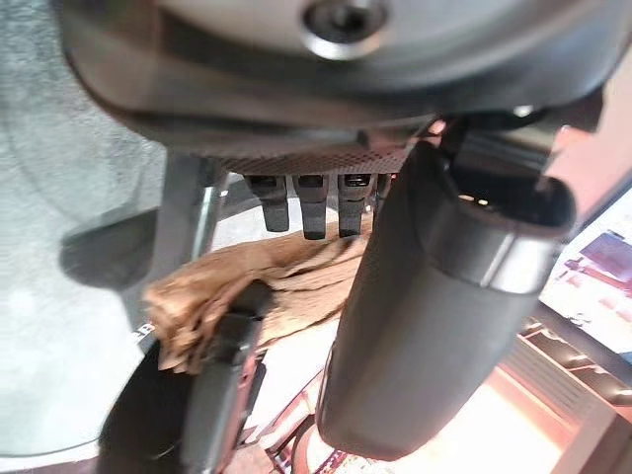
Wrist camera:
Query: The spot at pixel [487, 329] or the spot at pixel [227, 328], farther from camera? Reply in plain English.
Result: Of the spot at pixel [487, 329] and the spot at pixel [227, 328], the one sitting further away is the spot at pixel [227, 328].
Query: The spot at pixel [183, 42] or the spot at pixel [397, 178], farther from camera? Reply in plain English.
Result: Of the spot at pixel [183, 42] and the spot at pixel [397, 178], the one sitting further away is the spot at pixel [397, 178].
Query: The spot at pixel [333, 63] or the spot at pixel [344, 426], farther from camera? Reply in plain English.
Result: Of the spot at pixel [333, 63] and the spot at pixel [344, 426], the one sitting further away is the spot at pixel [344, 426].
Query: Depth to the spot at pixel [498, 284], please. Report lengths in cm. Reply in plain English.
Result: The distance from the camera to the spot at pixel [498, 284] comes out to 6.0 cm.
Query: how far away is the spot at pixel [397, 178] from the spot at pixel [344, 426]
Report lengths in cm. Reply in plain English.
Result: Straight-line distance, the spot at pixel [344, 426] to the spot at pixel [397, 178]: 8.4 cm.
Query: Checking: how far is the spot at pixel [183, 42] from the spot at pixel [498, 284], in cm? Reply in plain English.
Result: The distance from the spot at pixel [183, 42] to the spot at pixel [498, 284] is 6.7 cm.
